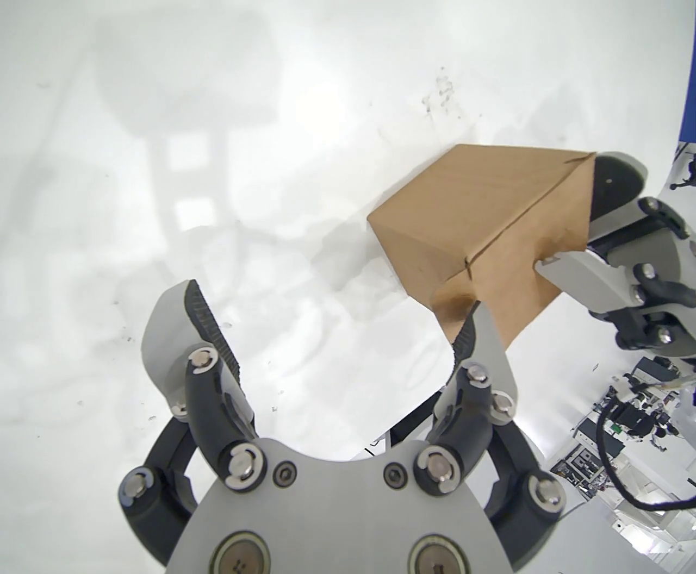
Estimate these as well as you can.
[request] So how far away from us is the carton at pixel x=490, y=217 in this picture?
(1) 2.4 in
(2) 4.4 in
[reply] (2) 4.4 in
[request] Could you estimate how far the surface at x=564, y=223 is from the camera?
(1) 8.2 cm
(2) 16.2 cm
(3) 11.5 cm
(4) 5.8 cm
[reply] (3) 11.5 cm
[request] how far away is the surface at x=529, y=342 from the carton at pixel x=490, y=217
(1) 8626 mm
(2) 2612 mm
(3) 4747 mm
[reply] (2) 2612 mm
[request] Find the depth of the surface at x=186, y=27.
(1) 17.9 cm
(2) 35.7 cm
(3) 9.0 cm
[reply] (3) 9.0 cm
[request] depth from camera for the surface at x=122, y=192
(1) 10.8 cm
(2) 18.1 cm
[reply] (1) 10.8 cm
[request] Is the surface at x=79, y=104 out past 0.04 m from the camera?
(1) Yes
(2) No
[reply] (1) Yes
